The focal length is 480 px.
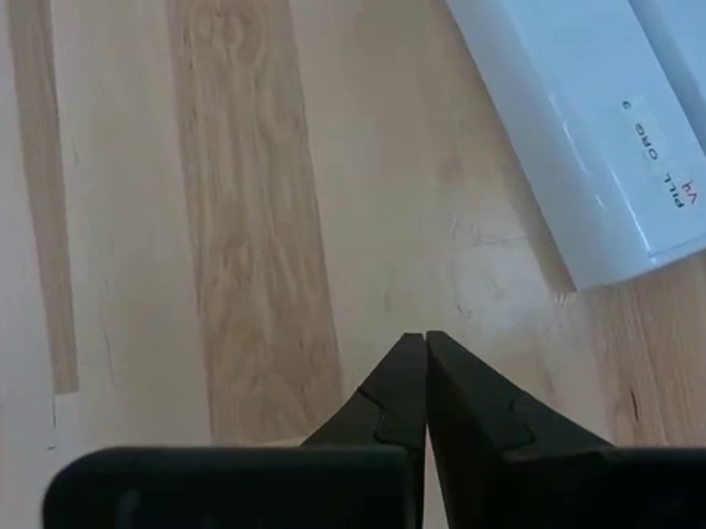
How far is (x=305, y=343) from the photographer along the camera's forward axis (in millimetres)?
164

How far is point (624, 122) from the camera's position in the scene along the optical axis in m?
0.136

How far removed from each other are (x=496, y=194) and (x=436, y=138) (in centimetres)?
2.9

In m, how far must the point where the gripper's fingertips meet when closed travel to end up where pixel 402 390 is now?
0.035

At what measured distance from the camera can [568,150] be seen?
0.454 ft

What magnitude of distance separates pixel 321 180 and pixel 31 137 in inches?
4.17

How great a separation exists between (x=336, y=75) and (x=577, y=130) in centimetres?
8.7

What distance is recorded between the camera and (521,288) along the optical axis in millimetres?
163

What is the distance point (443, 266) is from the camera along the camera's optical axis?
165 millimetres

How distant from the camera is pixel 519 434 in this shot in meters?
0.060

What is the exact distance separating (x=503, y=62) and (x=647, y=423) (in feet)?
0.428

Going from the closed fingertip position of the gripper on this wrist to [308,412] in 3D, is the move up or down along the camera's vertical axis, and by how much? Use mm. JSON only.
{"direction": "down", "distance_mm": 31}

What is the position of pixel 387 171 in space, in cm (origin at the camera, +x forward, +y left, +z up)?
(17.0, -1.3, 3.3)

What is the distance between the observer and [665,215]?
0.432ft

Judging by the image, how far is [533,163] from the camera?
0.157 m

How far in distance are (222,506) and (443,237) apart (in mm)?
139

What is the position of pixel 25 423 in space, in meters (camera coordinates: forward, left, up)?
(0.166, 0.110, -0.054)

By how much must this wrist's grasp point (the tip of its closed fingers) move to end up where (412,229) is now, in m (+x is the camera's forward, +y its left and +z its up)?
(0.059, -0.005, 0.031)

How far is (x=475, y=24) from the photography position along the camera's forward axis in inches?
6.28

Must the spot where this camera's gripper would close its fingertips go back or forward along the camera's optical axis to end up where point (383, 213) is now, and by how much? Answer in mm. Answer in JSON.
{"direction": "forward", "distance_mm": 60}

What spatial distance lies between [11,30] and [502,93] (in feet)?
0.593

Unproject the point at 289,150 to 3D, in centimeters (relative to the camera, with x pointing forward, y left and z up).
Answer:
(17.3, 2.3, 4.1)
